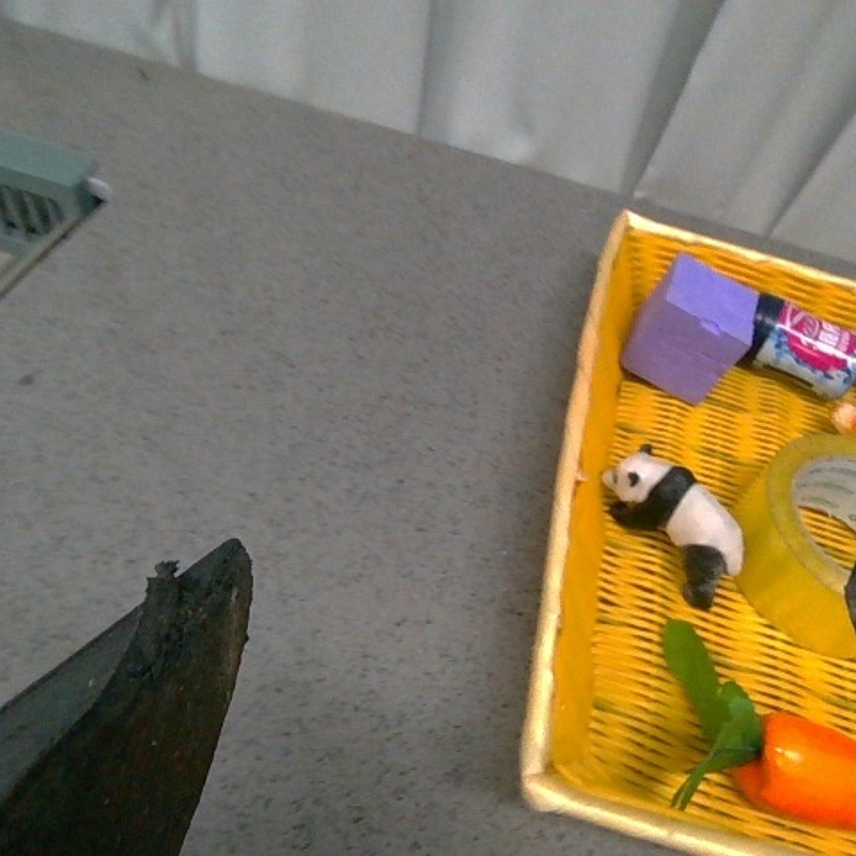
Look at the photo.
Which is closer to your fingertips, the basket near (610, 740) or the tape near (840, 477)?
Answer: the basket
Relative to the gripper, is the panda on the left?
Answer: no
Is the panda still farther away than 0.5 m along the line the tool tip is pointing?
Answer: no
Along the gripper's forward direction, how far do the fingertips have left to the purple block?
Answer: 0.323 m
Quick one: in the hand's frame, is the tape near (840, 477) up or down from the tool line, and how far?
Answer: 0.154 m down
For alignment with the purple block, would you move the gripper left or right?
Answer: right
